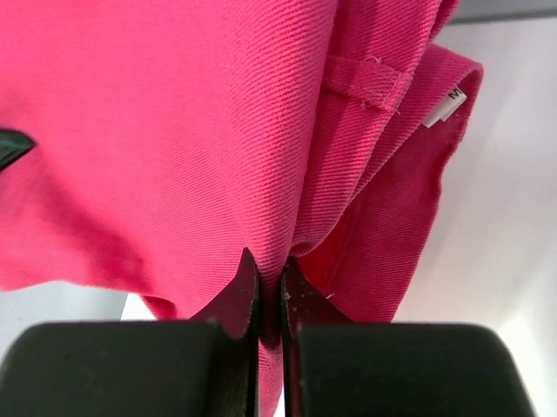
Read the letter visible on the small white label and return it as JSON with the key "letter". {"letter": "N"}
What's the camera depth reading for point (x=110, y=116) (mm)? It's about 201 mm away.
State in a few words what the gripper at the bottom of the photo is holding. Pinkish-red fabric
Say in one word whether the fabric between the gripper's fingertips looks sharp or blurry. Sharp
